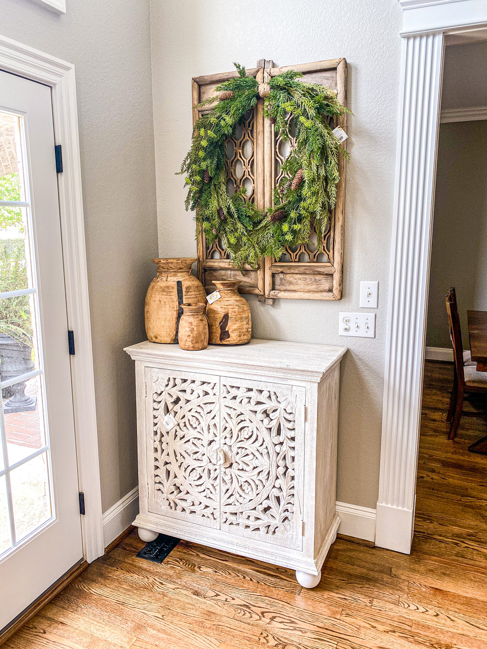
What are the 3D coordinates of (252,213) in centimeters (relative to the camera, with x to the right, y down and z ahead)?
(4, -53, 221)

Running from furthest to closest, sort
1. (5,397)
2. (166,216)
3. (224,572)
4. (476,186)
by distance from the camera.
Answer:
(476,186) → (166,216) → (224,572) → (5,397)

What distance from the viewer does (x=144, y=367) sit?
2.16 meters

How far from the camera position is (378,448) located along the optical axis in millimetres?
2211

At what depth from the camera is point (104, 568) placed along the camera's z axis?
2078 mm

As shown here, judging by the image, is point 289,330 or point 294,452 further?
point 289,330

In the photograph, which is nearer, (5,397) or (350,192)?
(5,397)

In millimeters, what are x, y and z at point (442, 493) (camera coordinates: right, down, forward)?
(1142, 974, 2678)

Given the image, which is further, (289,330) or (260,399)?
(289,330)

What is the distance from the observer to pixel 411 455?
83.8 inches

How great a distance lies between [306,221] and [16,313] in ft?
4.11

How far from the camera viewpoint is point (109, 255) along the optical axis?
7.06 ft

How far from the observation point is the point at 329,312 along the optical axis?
221 centimetres

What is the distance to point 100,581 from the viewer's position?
6.54 ft

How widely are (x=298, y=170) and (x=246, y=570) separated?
179cm

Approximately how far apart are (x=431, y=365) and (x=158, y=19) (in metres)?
4.38

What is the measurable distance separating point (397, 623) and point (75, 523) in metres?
1.37

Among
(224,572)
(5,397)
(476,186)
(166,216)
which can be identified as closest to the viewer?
(5,397)

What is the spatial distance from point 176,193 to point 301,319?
3.08 feet

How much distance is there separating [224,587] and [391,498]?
0.86m

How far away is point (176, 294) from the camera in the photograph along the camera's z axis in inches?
86.4

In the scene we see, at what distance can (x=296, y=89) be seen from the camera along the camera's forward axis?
203 centimetres

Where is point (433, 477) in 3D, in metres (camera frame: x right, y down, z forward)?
(1.17, 0.94, 2.86)
